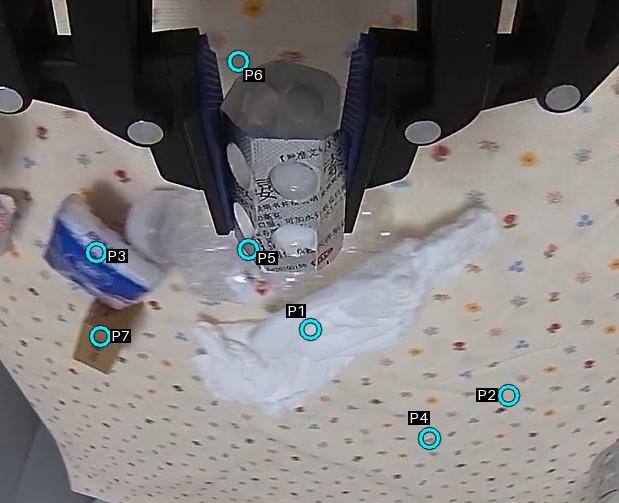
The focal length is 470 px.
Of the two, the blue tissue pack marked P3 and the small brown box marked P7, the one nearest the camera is the blue tissue pack.
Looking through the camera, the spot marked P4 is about 32.3cm away.
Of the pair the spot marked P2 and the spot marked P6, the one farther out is the spot marked P2.
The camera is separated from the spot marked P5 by 11.7cm.
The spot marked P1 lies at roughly 20.9cm from the camera.
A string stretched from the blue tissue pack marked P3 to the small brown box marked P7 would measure 8.0cm.
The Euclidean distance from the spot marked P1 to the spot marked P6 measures 11.9cm.
